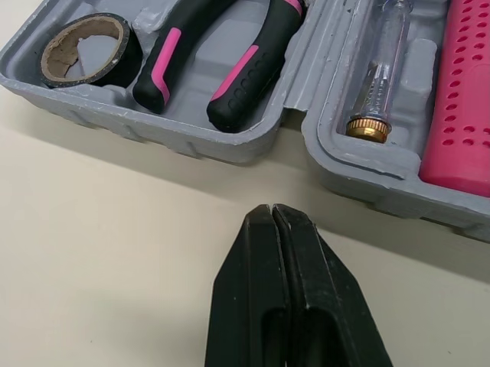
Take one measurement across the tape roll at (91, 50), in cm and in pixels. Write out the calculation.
True size ≈ 4.1 cm
Opposite edges: (44, 50), (141, 50)
Apparent size = 141 − 44 = 97 px
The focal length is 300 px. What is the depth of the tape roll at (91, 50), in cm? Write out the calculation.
Distance from the camera = focal length × true size / apparent size = 300 × 4.1 / 97 = 12.7 cm
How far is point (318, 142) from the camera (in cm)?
8.9
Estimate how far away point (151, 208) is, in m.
0.106
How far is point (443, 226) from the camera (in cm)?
9.4
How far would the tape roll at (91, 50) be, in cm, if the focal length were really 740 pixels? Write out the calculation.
Distance from the camera = focal length × true size / apparent size = 740 × 4.1 / 97 = 31.3 cm
